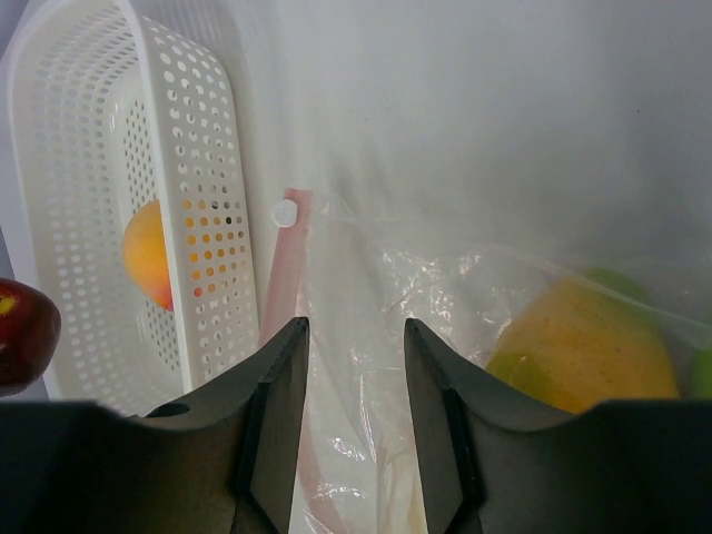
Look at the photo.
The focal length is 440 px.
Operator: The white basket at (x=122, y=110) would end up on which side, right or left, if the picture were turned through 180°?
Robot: right
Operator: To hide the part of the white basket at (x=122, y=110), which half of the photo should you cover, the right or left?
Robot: left
